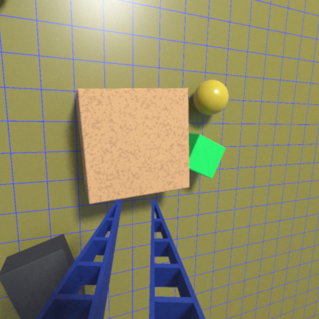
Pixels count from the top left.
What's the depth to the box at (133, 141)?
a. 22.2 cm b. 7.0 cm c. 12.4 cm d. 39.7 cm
a
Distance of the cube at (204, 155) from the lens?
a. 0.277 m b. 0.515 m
a
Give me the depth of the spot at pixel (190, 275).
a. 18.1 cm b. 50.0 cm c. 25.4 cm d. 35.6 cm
d
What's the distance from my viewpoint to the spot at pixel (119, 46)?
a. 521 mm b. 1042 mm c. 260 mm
c
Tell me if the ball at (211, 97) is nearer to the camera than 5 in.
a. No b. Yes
a
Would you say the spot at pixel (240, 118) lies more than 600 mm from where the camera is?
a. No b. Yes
a
